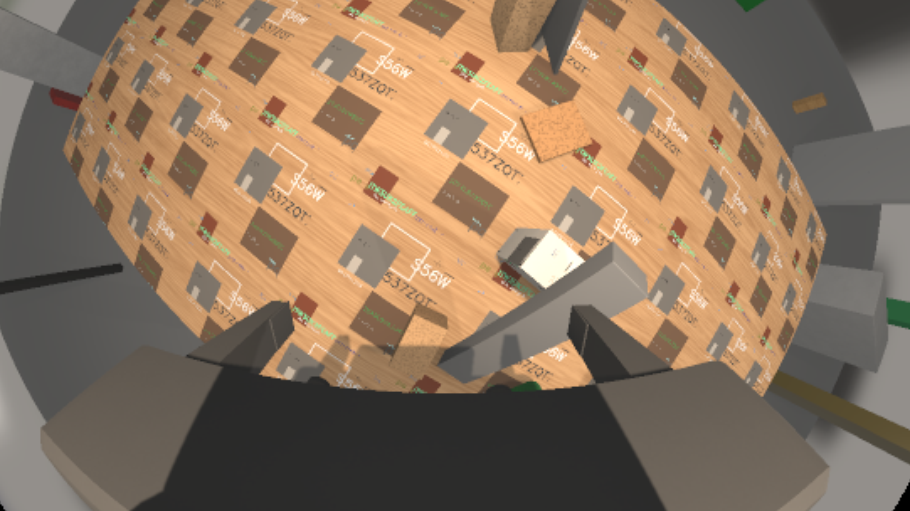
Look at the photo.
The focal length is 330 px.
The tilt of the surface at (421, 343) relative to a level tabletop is 0°.
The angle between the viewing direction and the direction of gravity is 7°.
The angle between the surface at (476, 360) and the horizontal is 42°.
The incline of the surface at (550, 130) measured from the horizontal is 0°.
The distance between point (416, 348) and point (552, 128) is 301 mm.
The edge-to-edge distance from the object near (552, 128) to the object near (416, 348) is 217 mm.
